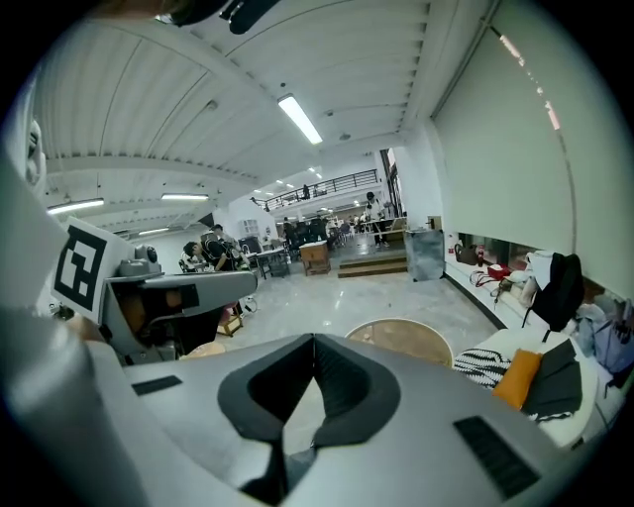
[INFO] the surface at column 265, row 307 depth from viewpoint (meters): 2.4
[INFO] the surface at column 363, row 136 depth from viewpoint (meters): 2.6
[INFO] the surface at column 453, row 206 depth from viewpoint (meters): 1.7
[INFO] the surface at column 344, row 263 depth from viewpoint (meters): 3.3
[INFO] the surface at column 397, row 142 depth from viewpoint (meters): 2.5
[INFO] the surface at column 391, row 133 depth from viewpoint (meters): 2.5
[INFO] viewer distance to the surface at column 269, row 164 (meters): 3.1
